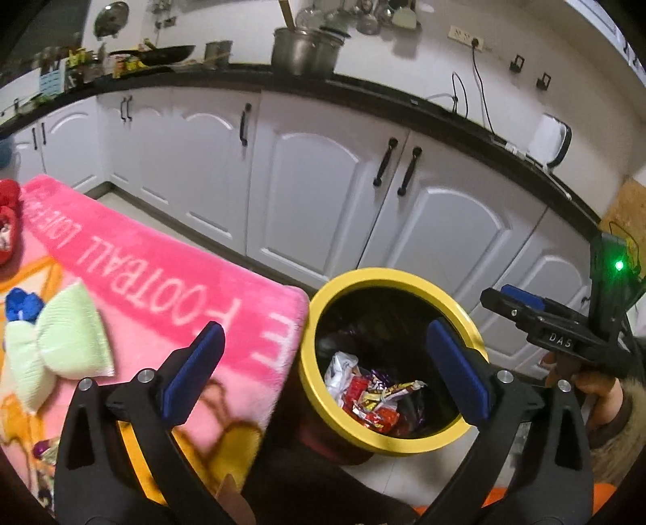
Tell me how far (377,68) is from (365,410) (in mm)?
1181

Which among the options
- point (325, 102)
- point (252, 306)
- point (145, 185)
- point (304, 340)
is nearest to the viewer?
point (252, 306)

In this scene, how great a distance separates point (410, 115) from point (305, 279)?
0.613 metres

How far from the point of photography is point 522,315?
0.505ft

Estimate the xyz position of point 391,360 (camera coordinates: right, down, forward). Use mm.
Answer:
(145, 222, 484)

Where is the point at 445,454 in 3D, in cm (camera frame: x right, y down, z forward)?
(28.0, 45.0, 38.0)

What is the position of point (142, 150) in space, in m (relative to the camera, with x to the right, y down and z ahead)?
(-0.815, -0.483, 0.830)

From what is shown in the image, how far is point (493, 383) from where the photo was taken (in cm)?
6.2

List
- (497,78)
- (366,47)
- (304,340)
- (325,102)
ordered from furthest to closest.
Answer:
(366,47), (497,78), (325,102), (304,340)

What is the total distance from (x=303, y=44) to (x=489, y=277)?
34.27 inches

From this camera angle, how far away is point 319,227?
719mm

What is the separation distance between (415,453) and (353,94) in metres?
0.617

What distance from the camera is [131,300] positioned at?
190mm

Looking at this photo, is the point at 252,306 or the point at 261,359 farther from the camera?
the point at 252,306

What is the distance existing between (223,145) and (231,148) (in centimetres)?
3.8

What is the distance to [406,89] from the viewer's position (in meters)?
0.834

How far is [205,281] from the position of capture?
0.235 metres

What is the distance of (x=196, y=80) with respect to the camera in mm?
558

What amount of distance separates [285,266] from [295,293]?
2.017 ft

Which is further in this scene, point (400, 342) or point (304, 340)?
point (400, 342)

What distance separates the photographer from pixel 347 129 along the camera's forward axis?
526mm

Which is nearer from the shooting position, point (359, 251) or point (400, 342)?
point (400, 342)

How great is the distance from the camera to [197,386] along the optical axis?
0.078 meters
